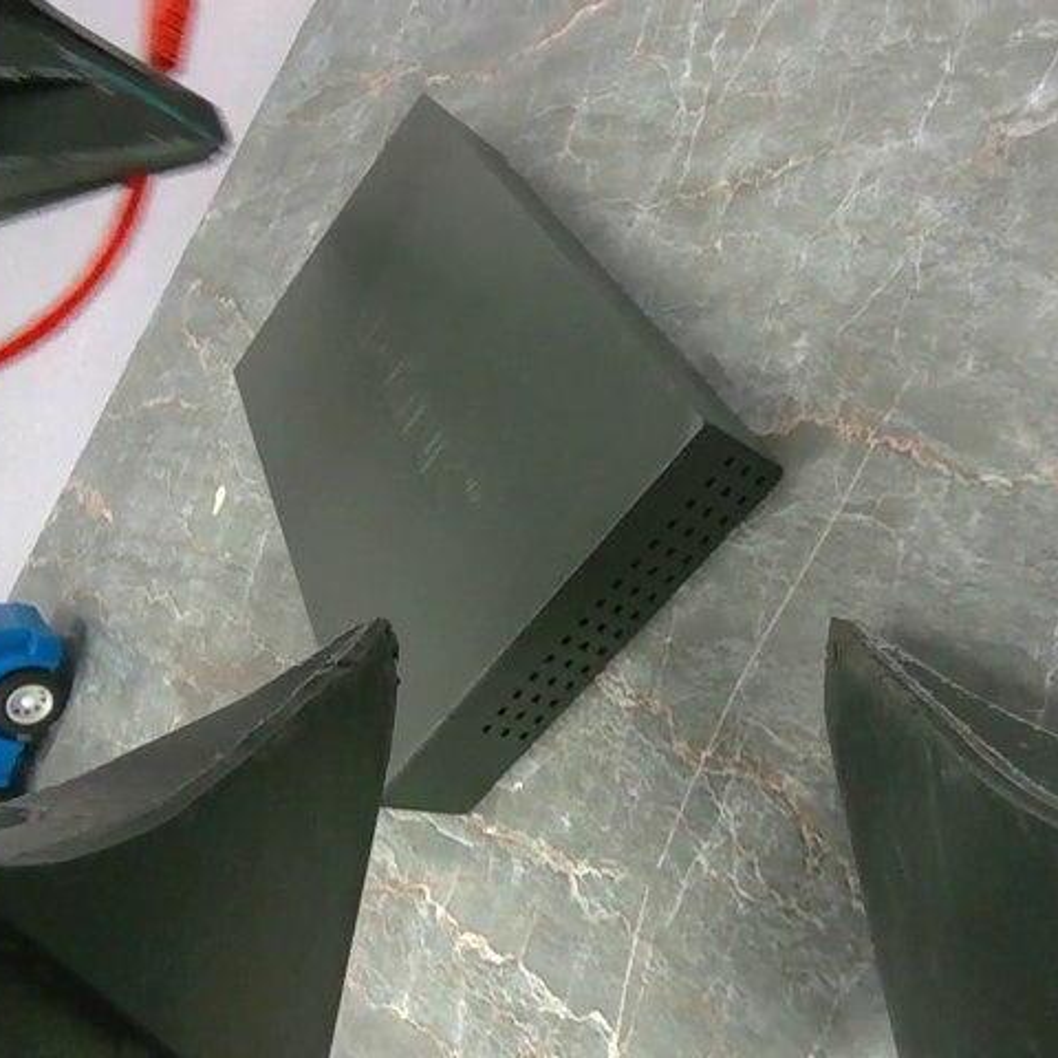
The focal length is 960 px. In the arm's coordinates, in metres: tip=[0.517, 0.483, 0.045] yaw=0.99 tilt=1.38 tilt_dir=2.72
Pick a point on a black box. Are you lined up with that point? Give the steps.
Black box: at (514, 463)
Spot straight below the gripper: (710, 683)
Error right in the picture ≈ -0.027 m
Error up in the picture ≈ 0.042 m
Picture right, in the arm's axes = (cos(yaw), sin(yaw)) = (cos(0.99), sin(0.99)) = (0.549, 0.836)
Picture up, in the arm's axes = (-sin(yaw), cos(yaw)) = (-0.836, 0.549)
Move = error right · picture right + error up · picture up = -0.027 · (0.549, 0.836) + 0.042 · (-0.836, 0.549) = (-0.050, 0.000) m
New position = tip + move = (0.517, 0.483) + (-0.050, 0.000) = (0.467, 0.483) m
Distance to move = √((-0.050)² + 0.000²) = 0.050 m
Lined up (within 0.02 m)? 0.050 ≥ 0.02, so no
